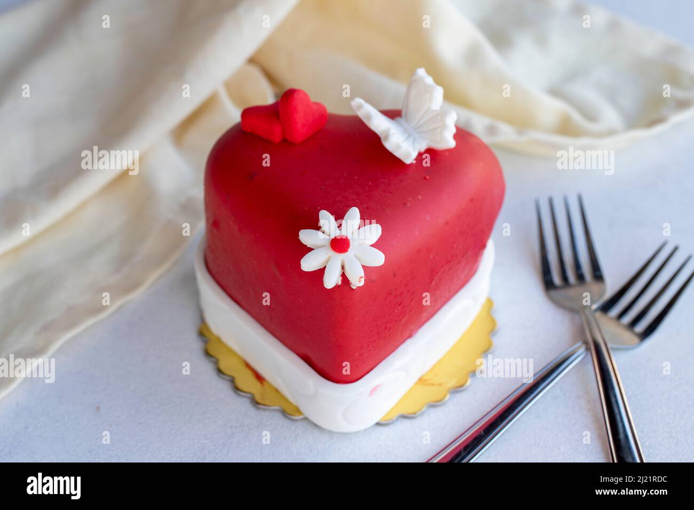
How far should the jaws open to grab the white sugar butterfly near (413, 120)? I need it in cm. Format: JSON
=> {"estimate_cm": 2.9}
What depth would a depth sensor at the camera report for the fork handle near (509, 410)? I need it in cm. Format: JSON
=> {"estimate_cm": 35.0}
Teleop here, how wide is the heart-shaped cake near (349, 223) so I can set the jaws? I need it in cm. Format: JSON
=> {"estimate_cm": 9.5}
